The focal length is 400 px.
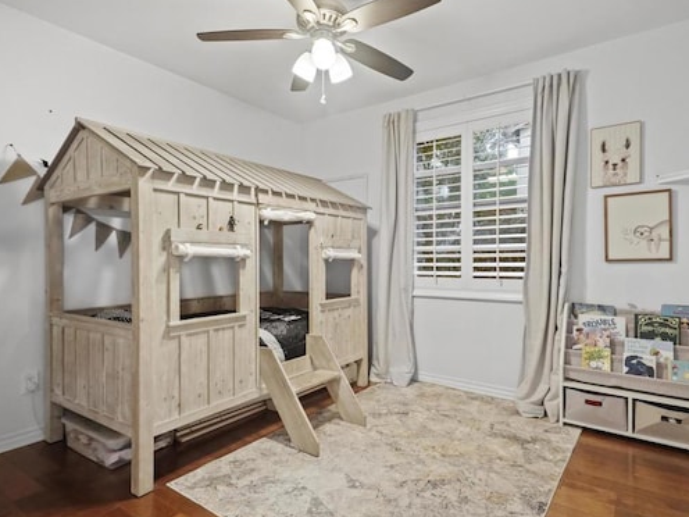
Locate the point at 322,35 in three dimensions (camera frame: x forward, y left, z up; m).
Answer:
(2.22, 0.12, 1.22)

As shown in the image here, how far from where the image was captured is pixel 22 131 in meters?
2.64

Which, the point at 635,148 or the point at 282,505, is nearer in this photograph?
the point at 282,505

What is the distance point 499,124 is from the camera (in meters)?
3.44

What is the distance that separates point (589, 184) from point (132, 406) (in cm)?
333

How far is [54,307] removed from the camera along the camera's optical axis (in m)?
2.67

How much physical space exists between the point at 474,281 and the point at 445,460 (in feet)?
5.46

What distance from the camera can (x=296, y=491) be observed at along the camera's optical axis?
6.75 feet

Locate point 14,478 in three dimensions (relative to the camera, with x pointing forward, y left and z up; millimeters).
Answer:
(2206, 1781, -1190)

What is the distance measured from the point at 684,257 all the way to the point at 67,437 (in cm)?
422

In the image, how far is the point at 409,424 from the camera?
2.87 m

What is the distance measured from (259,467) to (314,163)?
3.29 m

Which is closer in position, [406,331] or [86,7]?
[86,7]

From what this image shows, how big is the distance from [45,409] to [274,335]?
156cm

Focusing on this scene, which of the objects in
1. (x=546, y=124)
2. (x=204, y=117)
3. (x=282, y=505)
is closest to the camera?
(x=282, y=505)

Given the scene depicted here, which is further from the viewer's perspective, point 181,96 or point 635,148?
point 181,96

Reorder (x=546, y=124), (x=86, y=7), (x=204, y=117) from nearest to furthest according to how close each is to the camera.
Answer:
(x=86, y=7), (x=546, y=124), (x=204, y=117)

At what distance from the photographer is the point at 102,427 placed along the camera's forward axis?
2.52 metres

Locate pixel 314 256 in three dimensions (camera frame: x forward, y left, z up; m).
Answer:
(3.19, 0.23, 0.02)

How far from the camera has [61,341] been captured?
261 cm

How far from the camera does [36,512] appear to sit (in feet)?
6.28

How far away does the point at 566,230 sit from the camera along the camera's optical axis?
2.96m

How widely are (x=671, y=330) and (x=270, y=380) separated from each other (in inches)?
102
